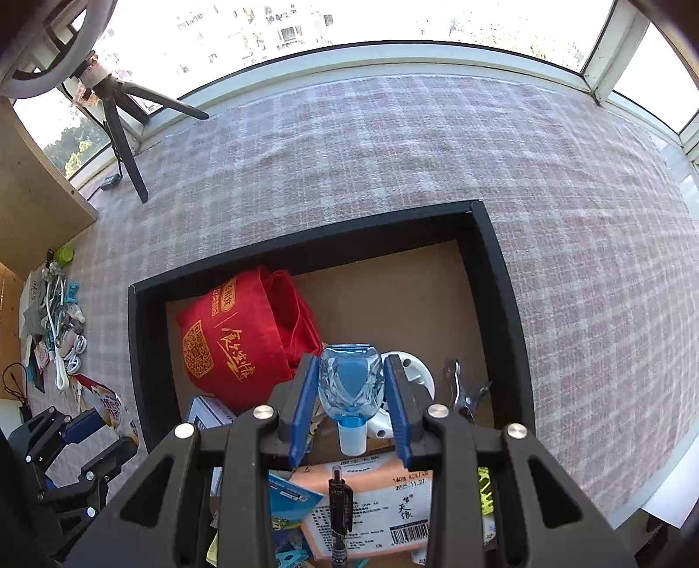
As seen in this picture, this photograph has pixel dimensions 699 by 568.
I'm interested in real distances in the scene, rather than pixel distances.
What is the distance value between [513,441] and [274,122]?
1.188 ft

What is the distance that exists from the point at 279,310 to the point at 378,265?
89mm

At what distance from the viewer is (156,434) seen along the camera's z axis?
170 millimetres

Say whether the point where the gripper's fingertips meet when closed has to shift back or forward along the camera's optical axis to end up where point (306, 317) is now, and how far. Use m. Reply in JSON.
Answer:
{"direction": "forward", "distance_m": 0.062}

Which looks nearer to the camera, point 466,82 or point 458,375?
point 458,375

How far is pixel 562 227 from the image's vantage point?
21.4 centimetres

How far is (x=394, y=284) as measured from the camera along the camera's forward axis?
218mm

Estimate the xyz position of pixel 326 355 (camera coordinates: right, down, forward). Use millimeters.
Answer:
(-11, 29, 118)

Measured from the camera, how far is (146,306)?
0.673 feet

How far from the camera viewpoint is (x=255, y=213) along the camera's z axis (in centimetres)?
24.8

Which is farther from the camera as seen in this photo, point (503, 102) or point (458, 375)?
point (503, 102)

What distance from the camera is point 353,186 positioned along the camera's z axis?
0.243 metres

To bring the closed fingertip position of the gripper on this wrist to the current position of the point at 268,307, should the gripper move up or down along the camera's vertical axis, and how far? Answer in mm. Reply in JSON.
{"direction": "up", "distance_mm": 25}

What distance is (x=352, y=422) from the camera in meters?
0.111

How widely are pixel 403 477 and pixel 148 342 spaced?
24.2cm

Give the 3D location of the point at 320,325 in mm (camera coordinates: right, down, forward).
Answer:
(-24, 28, 216)

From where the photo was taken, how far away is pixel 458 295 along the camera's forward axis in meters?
0.211

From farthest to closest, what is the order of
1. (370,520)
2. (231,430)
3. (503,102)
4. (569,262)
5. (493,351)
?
(503,102) → (569,262) → (493,351) → (370,520) → (231,430)

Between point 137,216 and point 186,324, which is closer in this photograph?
point 186,324

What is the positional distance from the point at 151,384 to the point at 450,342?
0.268 meters

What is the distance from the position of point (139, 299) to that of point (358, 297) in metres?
0.206

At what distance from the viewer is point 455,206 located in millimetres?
180

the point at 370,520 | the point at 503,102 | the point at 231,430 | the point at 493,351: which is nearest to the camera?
the point at 231,430

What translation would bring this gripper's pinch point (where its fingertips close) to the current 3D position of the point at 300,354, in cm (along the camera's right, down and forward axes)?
(-3.4, 0.5, 4.5)

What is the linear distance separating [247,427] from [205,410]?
145 millimetres

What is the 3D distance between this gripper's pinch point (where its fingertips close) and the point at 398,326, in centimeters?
9.0

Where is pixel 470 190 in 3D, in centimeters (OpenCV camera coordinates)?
(11.7, -9.8, 23.2)
